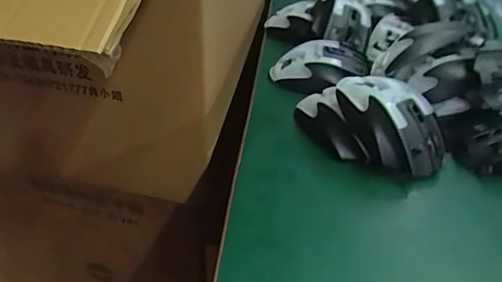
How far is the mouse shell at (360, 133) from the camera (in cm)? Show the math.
Endpoints: (294, 110), (445, 149)
Physical size ≈ 14.3 cm
Size in the image = √((445 − 294)² + (149 − 110)²) = 156 px
Focal length ≈ 460 px
Distance from the camera = focal length × physical size / size in the image = 460 × 14.3 / 156 = 42.2 cm
